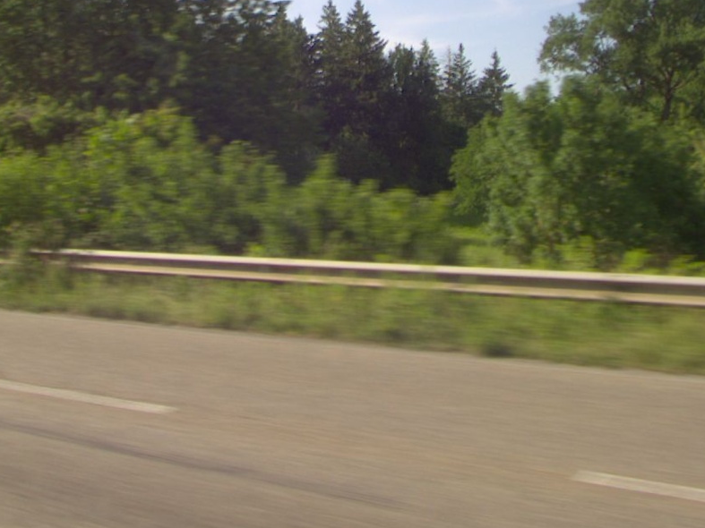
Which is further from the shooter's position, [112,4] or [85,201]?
[112,4]

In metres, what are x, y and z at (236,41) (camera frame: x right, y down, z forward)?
(-2.94, -5.41, 21.79)

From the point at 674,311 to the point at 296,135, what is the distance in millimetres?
15194

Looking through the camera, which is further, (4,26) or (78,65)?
(4,26)

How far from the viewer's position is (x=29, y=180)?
13115mm

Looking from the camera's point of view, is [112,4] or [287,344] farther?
[112,4]

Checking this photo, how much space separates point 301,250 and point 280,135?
10381 millimetres

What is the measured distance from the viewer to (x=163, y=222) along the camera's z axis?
13.6 metres

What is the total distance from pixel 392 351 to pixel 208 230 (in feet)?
15.7

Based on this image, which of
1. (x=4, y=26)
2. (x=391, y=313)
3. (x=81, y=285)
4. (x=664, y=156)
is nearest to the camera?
(x=391, y=313)

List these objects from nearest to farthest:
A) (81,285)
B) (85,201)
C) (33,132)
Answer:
(81,285), (85,201), (33,132)

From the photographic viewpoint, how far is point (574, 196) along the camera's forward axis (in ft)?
118

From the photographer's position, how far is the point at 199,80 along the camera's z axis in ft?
63.7

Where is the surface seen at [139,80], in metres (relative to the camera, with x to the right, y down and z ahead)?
(-5.03, -4.15, 19.98)

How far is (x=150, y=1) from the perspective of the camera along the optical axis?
2127 cm

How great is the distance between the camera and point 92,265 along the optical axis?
12.4 meters

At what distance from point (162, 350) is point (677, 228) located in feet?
106

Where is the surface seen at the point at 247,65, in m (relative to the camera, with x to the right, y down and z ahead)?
(-2.95, -5.32, 24.09)

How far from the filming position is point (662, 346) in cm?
877

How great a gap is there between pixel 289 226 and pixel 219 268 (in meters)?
1.67

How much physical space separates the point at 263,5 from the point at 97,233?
10117 mm

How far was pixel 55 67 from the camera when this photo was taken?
2050cm

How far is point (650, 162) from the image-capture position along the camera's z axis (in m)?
35.4
